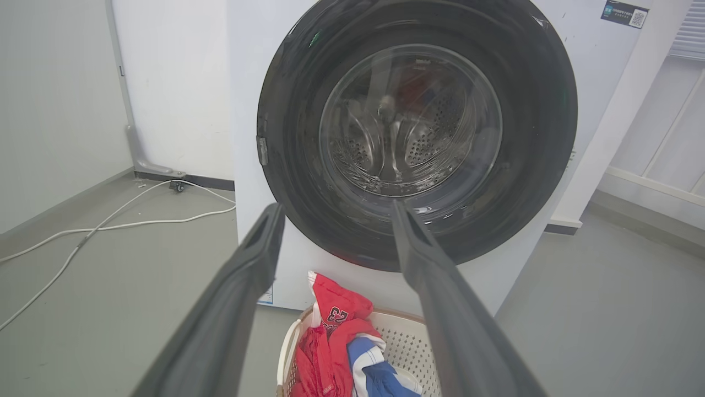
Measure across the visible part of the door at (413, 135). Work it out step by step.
Actual size ≈ 48.6 cm
Edge pixels: (256, 135), (574, 135)
Size in pixels = 574 − 256 = 318 px
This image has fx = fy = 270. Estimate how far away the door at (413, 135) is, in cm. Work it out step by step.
Distance = focal length × actual size ÷ size in pixels = 270 × 48.6 ÷ 318 = 41.3 cm
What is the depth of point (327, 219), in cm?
50.1
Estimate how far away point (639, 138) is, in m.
1.349
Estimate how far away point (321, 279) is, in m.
0.553
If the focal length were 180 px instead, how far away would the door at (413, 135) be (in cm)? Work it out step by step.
Distance = focal length × actual size ÷ size in pixels = 180 × 48.6 ÷ 318 = 27.5 cm
